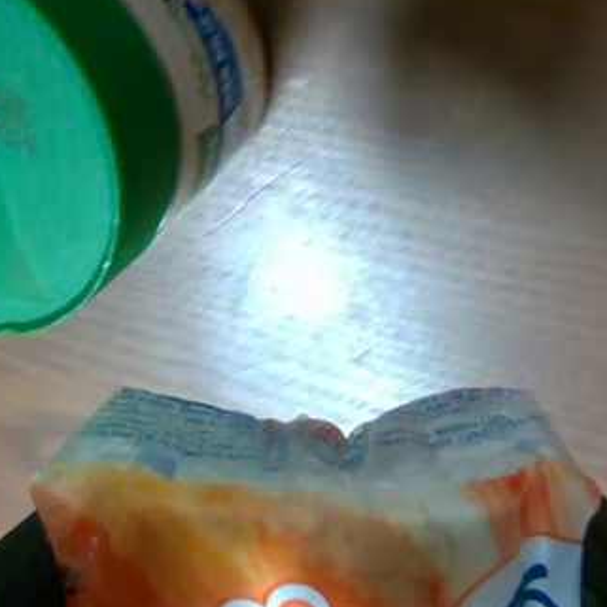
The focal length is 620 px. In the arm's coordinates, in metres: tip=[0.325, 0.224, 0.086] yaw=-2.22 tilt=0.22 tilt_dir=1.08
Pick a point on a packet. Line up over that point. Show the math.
Packet: pixel (235, 520)
Where the gripper would land: (376, 259)
Error right in the image ≈ -0.003 m
Error up in the image ≈ 0.019 m, after correcting for the viewing angle (in raw pixels, the point is below the landing spot)
Image right, in the arm's axes = (cos(yaw), sin(yaw)) = (cos(-2.22), sin(-2.22)) = (-0.605, -0.797)
Image up, in the arm's axes = (-sin(yaw), cos(yaw)) = (0.797, -0.605)
Move = error right × image right + error up × image up = -0.003 × (-0.605, -0.797) + 0.019 × (0.797, -0.605) = (0.017, -0.009) m
Goal = tip + move = (0.325, 0.224) + (0.017, -0.009) = (0.342, 0.215) m
Length of the move = √(0.017² + (-0.009)²) = 0.019 m
Lined up before moving (within 0.02 m)? 0.019 < 0.02, so yes
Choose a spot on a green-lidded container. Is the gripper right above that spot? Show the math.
Green-lidded container: pixel (2, 91)
Where the gripper would land: (376, 259)
Error right in the image ≈ -0.048 m
Error up in the image ≈ 0.059 m
Image right, in the arm's axes = (cos(yaw), sin(yaw)) = (cos(-2.22), sin(-2.22)) = (-0.605, -0.797)
Image up, in the arm's axes = (-sin(yaw), cos(yaw)) = (0.797, -0.605)
Move = error right × image right + error up × image up = -0.048 × (-0.605, -0.797) + 0.059 × (0.797, -0.605) = (0.076, 0.003) m
Goal = tip + move = (0.325, 0.224) + (0.076, 0.003) = (0.401, 0.227) m
Length of the move = √(0.076² + 0.003²) = 0.076 m
Lined up (within 0.02 m)? 0.076 ≥ 0.02, so no
